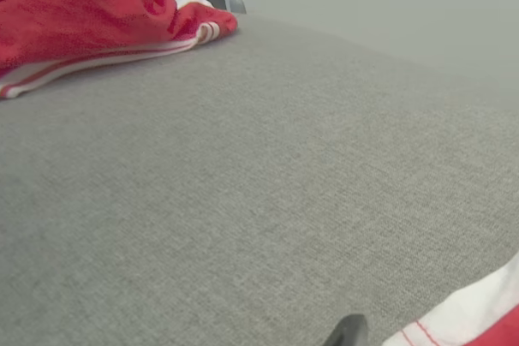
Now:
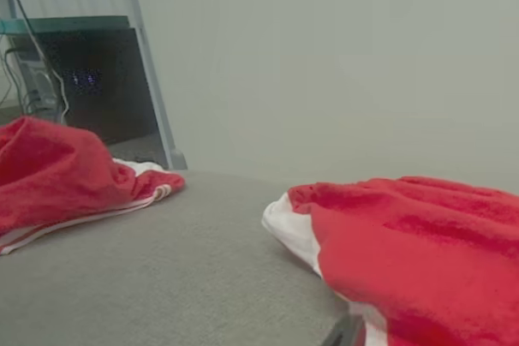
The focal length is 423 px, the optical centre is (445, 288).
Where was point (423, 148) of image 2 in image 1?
out of view
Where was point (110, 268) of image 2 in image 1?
[133, 127]
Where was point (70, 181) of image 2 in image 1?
[88, 2]
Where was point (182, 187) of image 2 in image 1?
[235, 30]
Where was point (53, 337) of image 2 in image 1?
[46, 219]
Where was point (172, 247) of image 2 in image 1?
[214, 105]
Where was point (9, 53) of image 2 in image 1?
out of view
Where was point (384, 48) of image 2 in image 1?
out of view
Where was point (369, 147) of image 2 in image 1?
[461, 6]
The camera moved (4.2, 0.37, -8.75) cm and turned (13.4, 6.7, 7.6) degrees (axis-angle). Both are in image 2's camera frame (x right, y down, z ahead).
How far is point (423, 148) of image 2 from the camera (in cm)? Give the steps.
In image 1: out of view, so can't triangulate
Estimated depth ≈ 73.3 cm
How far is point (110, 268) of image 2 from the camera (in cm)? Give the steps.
In image 1: (133, 127)
Lens distortion: too large to triangulate
Estimated depth ≈ 29.9 cm
